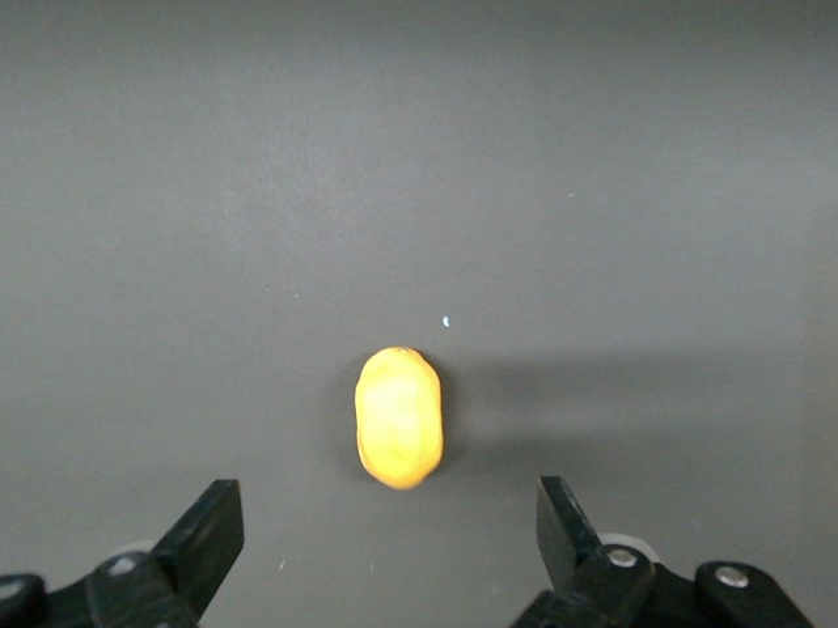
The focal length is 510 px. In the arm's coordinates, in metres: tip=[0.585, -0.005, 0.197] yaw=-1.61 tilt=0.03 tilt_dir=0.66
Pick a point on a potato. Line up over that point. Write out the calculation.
Potato: pixel (400, 416)
Going straight down, the gripper lands at: (411, 404)
Gap right in the picture: about -0.008 m
Gap up in the picture: about -0.007 m
Picture right, in the arm's axes = (cos(yaw), sin(yaw)) = (cos(-1.61), sin(-1.61)) = (-0.039, -0.999)
Picture up, in the arm's axes = (-sin(yaw), cos(yaw)) = (0.999, -0.039)
Move = gap right * picture right + gap up * picture up = -0.008 * (-0.039, -0.999) + (-0.007) * (0.999, -0.039) = (-0.007, 0.008) m
Target = tip + move = (0.585, -0.005) + (-0.007, 0.008) = (0.578, 0.003) m
Length of the move = sqrt((-0.007)^2 + 0.008^2) = 0.011 m
Already lined up (within 0.02 m)? 0.011 < 0.02, so yes
